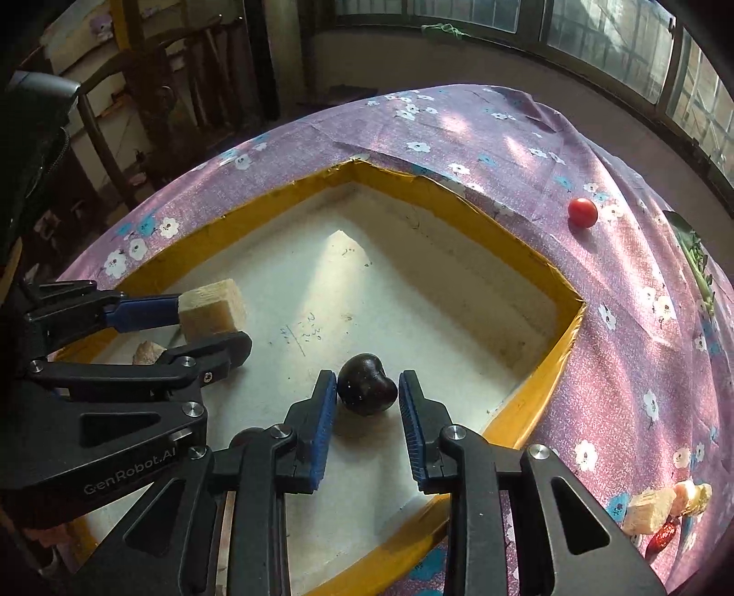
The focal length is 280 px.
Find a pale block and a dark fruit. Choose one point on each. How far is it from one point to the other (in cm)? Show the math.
Pale block: at (211, 312), depth ≈ 12.5 cm
Dark fruit: at (367, 390), depth ≈ 11.1 cm
Difference in the image plane ≈ 8.3 cm
Depth difference = 12.5 − 11.1 = 1.4 cm
Straight-line distance = √(difference in the image plane² + depth difference²) = √(8.3² + 1.4²) = 8.4 cm
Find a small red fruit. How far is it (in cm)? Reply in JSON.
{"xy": [583, 212], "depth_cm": 19.1}
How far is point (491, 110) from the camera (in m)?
0.349
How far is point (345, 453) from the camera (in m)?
0.119
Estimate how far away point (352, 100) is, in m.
1.068
